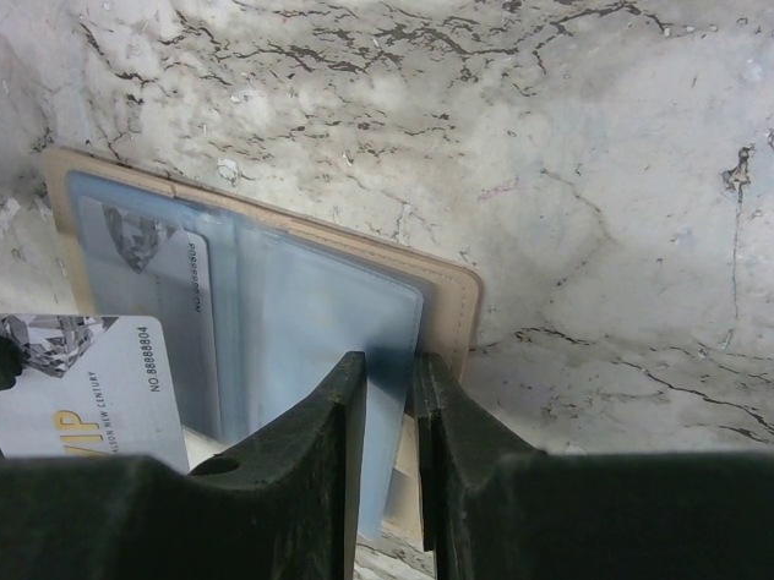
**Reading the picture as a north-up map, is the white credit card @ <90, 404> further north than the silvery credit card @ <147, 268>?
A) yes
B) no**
B)

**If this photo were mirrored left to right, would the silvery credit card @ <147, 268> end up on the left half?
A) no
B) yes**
A)

